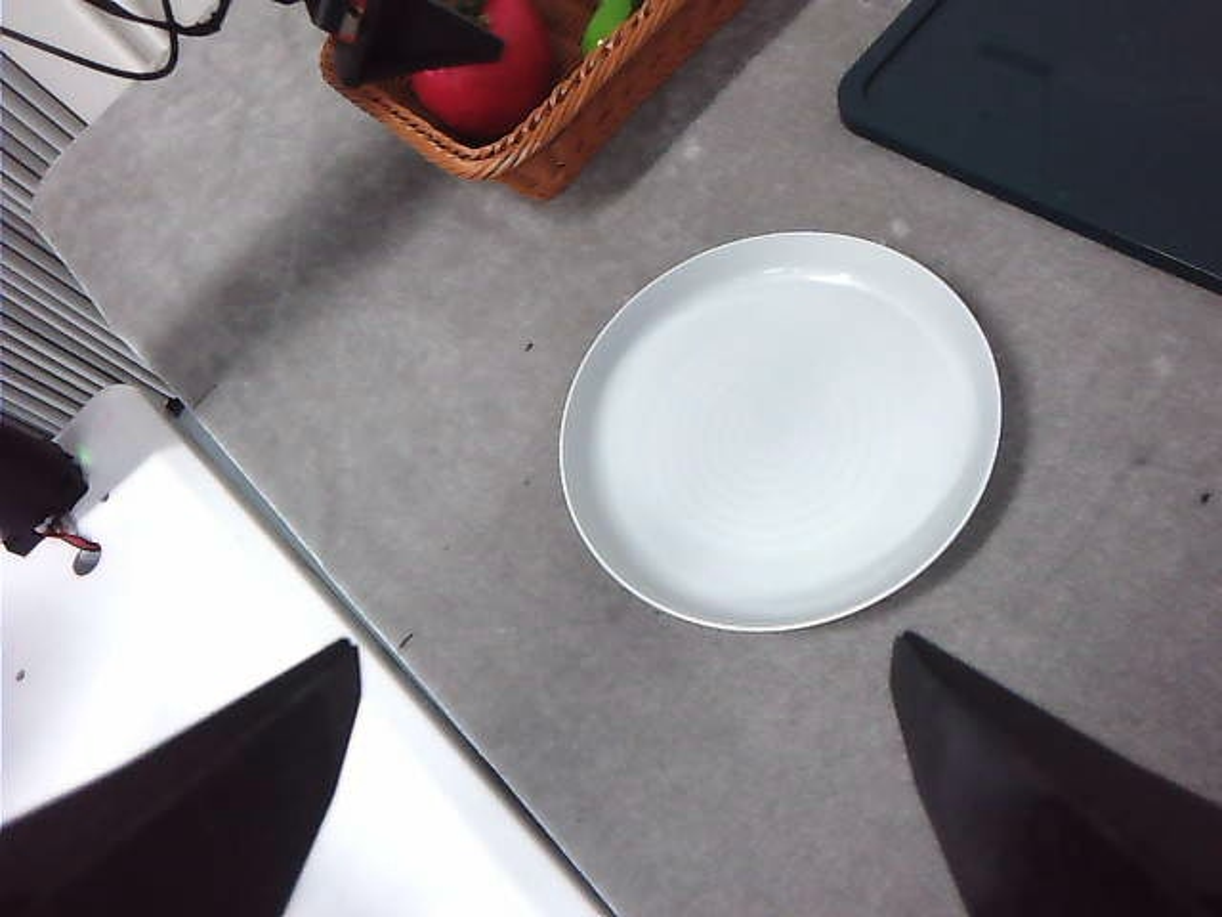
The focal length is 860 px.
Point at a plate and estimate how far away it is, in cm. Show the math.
Location: (783, 421)
Endpoints: (562, 431), (999, 431)
Size in pixels = 999 − 562 = 437 px
Actual size ≈ 18.4 cm
Depth = focal length × actual size ÷ size in pixels = 860 × 18.4 ÷ 437 = 36.2 cm
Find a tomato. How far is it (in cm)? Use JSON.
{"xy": [482, 100], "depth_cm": 45.6}
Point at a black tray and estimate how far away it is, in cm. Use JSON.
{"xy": [1075, 109], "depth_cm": 38.6}
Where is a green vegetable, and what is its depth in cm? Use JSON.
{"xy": [592, 39], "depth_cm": 46.4}
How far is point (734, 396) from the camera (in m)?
0.388
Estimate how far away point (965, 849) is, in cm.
10.1
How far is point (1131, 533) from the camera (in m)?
0.313
